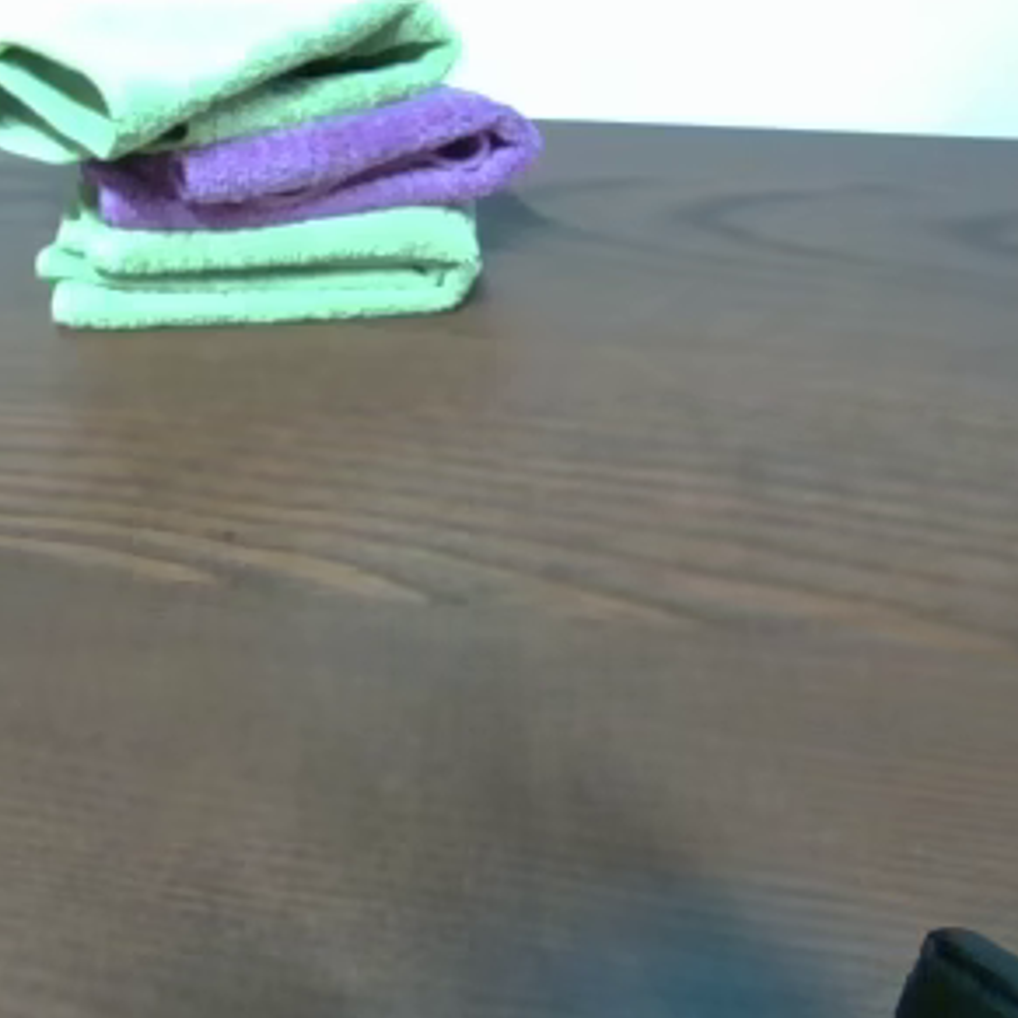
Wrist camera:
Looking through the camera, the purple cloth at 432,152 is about 41.8 cm away.
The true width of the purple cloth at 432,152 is 3.3 cm.
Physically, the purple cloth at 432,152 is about 16.2 cm in length.
